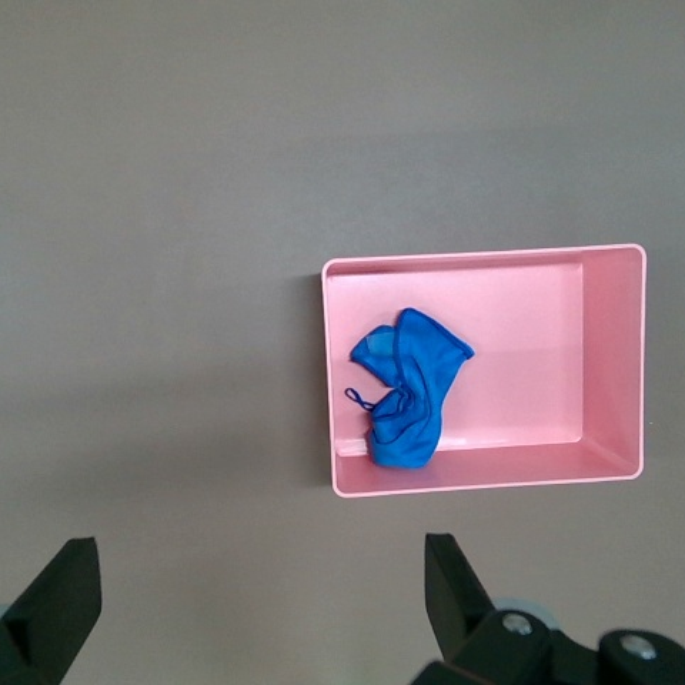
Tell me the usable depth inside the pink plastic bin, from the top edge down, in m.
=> 0.089 meters
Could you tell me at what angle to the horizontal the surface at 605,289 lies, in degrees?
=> 84 deg
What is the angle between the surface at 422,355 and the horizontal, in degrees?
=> 15 deg
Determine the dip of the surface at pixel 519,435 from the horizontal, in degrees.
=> 2 deg
